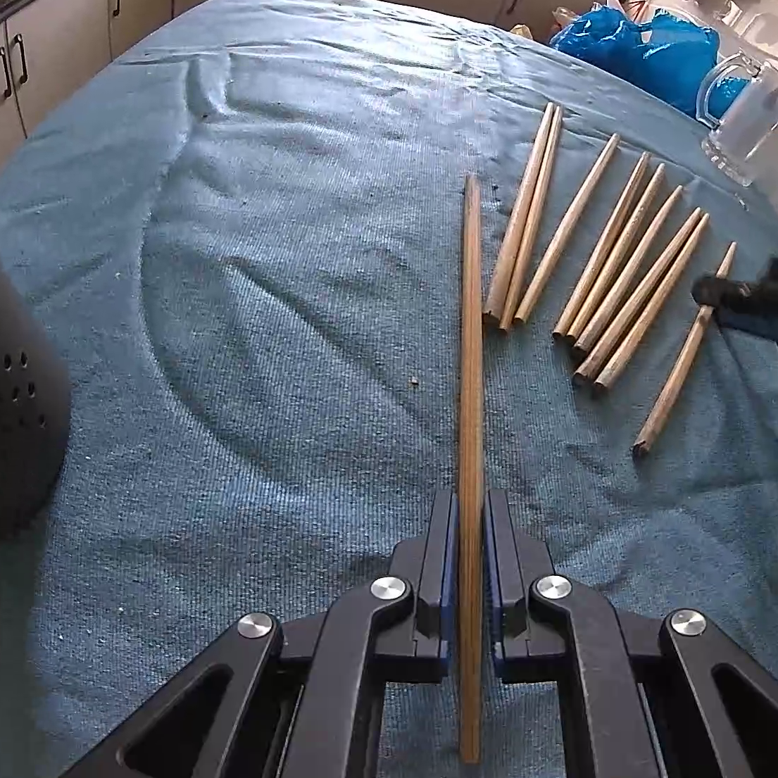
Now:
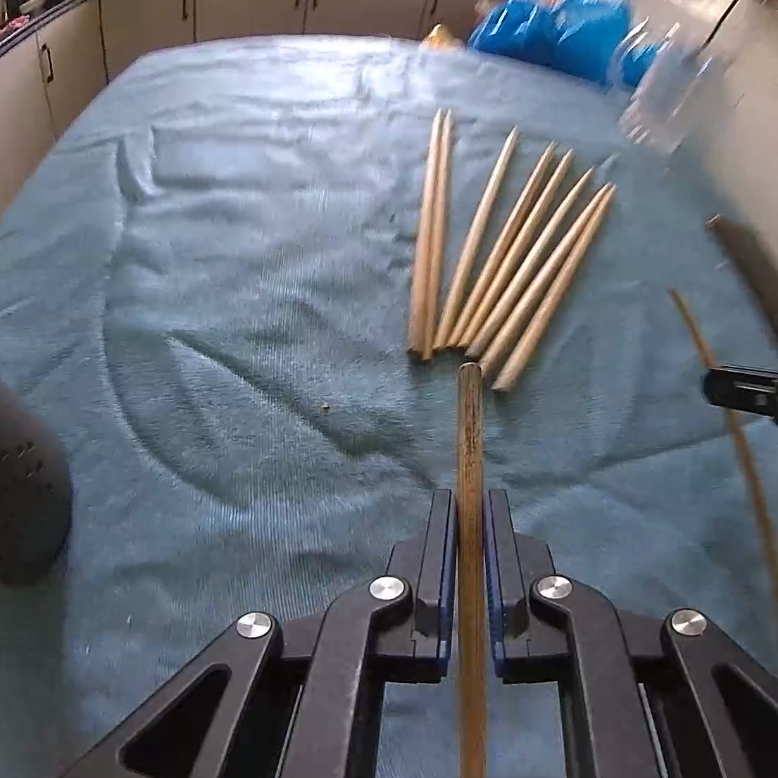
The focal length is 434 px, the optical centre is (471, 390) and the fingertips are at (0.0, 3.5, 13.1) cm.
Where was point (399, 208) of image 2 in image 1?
[502, 180]
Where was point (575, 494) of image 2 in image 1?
[669, 517]
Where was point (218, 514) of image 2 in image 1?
[261, 490]
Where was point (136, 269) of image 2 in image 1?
[196, 185]
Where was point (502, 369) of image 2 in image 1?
[604, 368]
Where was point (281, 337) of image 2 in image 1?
[366, 287]
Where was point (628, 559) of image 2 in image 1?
[710, 593]
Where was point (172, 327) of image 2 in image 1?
[232, 254]
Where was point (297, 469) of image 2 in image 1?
[371, 449]
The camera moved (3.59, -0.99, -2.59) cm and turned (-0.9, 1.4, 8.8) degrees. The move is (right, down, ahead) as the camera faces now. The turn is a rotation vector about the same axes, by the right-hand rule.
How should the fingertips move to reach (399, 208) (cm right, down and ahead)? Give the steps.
Match in image 1: (502, 180)
Lens distortion: too large to triangulate
Depth by eye ≈ 23.8 cm
Right of the camera ≈ -4.3 cm
Down from the camera ≈ -10.8 cm
From the fingertips = (right, down, depth) - fingertips = (-4.3, -10.8, 23.8) - (0.0, 3.5, 13.1) = (-4.3, -14.3, 10.7) cm
Between the fingers? no
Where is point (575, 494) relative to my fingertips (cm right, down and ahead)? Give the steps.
Match in image 1: (669, 517)
Lens distortion: too large to triangulate
Depth by eye ≈ 18.3 cm
Right of the camera ≈ 4.6 cm
Down from the camera ≈ 4.6 cm
From the fingertips = (right, down, depth) - fingertips = (4.6, 4.6, 18.3) - (0.0, 3.5, 13.1) = (4.6, 1.1, 5.2) cm
Between the fingers? no
